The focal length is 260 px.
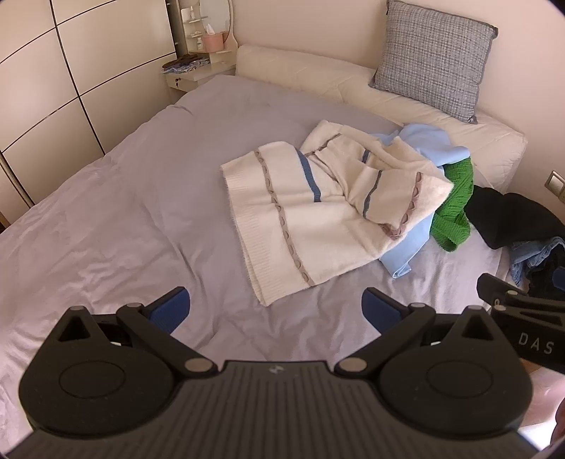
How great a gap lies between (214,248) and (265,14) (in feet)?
4.25

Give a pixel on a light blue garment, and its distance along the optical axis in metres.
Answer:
(424, 145), 0.586 metres

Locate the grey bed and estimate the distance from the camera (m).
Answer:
(124, 212), 0.758 m

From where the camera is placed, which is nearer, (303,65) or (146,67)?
(303,65)

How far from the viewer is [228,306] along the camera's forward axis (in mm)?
558

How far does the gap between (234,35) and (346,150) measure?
4.135ft

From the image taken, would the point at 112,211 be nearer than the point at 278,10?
Yes

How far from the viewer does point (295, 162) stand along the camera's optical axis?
68.7 cm

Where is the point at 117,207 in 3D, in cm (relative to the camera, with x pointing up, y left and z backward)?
(7.1, 53.7, -78.2)

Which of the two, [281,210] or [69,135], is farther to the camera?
[69,135]

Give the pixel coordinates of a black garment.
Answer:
(512,215)

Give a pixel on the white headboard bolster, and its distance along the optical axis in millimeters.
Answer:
(318, 74), 967 millimeters

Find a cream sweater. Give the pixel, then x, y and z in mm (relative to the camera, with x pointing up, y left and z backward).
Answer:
[293,219], at (20, -41, -613)

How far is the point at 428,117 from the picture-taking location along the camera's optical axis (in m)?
0.74

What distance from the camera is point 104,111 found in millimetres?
1526

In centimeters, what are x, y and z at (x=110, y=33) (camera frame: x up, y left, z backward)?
(137.4, 116.5, -119.1)

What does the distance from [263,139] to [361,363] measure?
79.2 centimetres

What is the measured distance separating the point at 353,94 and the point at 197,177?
0.66m

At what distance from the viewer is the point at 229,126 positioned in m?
0.86

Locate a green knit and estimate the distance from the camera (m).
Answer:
(456,212), 0.515 m

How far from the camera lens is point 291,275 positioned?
581 mm

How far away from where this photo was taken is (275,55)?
1105 millimetres

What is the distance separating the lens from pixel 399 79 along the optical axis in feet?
2.42
